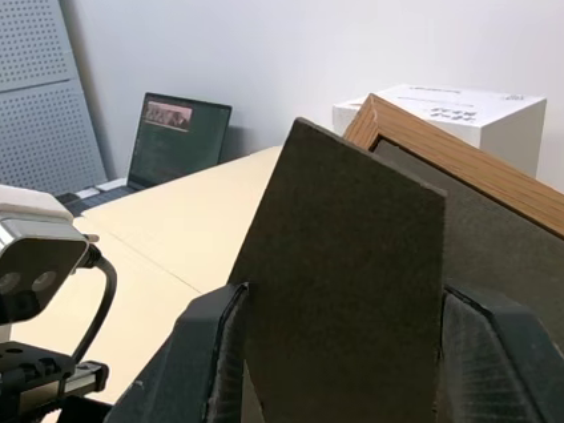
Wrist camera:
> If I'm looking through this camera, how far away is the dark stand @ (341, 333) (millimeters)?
99
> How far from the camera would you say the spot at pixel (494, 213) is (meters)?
0.135
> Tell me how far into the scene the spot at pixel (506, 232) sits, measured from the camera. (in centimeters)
13.4
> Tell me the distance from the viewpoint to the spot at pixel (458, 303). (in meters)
0.090
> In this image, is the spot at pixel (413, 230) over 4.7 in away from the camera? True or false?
False
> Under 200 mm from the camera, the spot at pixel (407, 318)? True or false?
True
